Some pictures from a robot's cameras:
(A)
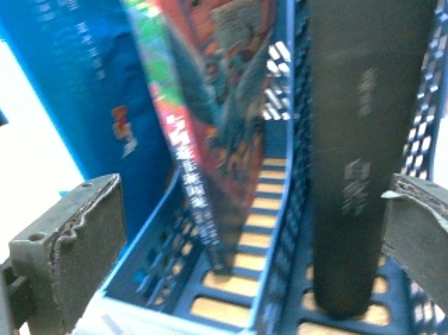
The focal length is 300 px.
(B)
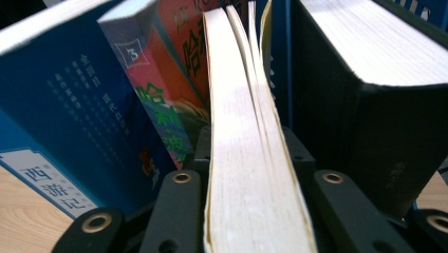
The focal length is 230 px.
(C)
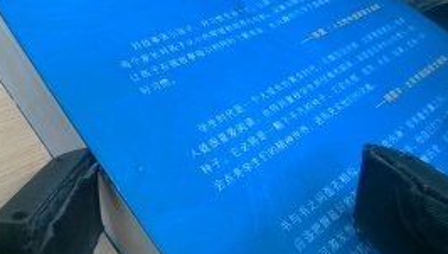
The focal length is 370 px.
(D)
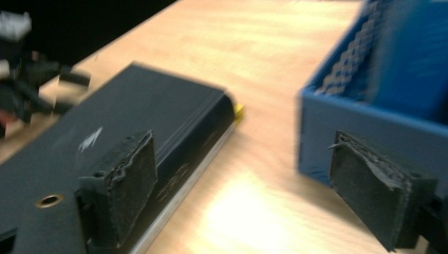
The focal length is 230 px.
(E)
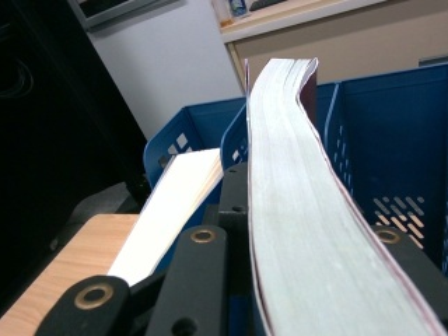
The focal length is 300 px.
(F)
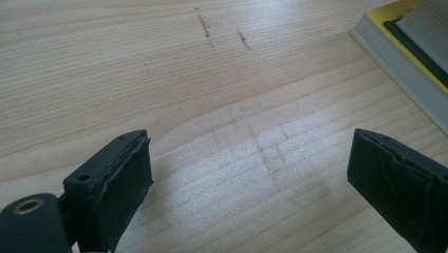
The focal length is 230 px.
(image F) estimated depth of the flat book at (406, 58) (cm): 12.8
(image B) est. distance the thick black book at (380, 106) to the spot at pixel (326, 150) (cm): 3.0
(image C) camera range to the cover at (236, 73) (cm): 11.5
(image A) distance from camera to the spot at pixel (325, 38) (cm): 10.6
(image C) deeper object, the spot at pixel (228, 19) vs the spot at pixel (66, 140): spot at pixel (228, 19)
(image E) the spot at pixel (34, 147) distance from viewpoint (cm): 155.7
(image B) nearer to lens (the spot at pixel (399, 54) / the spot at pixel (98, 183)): spot at pixel (399, 54)
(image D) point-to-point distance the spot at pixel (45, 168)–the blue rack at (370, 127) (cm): 23.9
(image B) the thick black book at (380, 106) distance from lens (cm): 7.5
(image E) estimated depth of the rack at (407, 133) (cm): 25.2
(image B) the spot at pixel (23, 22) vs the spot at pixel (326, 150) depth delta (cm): 2.2
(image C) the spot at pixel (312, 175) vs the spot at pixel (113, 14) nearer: spot at pixel (312, 175)
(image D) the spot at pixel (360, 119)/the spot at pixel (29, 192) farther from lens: spot at pixel (29, 192)
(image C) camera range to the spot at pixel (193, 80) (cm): 10.7
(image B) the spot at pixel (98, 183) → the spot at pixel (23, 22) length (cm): 9.4
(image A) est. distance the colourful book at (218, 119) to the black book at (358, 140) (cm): 10.9
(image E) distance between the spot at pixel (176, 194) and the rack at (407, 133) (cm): 20.7
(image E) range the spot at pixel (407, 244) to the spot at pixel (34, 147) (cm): 178.0
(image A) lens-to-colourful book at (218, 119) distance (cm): 21.2
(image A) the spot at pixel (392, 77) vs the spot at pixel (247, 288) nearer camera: spot at pixel (392, 77)
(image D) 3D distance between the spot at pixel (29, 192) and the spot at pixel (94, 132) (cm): 6.4
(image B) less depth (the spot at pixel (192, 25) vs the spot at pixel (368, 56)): spot at pixel (368, 56)
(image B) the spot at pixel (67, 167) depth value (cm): 10.7
